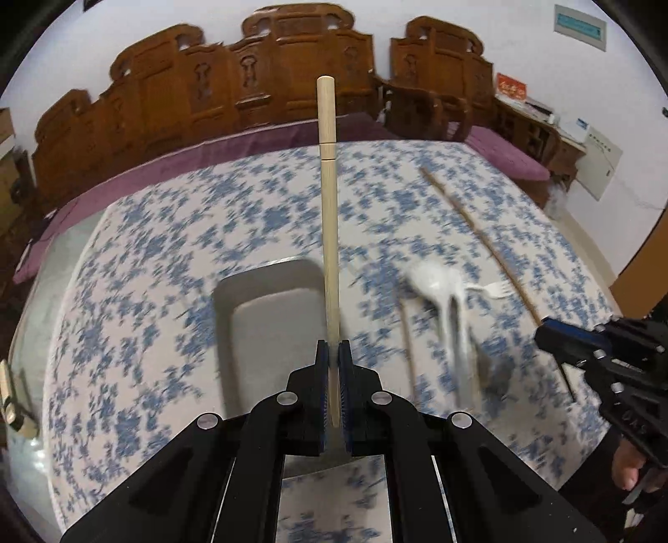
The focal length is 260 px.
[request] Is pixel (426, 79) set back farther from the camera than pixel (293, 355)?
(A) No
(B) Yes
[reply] B
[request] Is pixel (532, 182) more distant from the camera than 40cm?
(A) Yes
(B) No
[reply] A
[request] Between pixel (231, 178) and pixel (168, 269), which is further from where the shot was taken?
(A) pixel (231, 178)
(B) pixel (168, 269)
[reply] A
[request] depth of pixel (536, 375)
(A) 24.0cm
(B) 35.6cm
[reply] A
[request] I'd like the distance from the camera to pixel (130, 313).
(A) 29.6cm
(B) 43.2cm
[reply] A
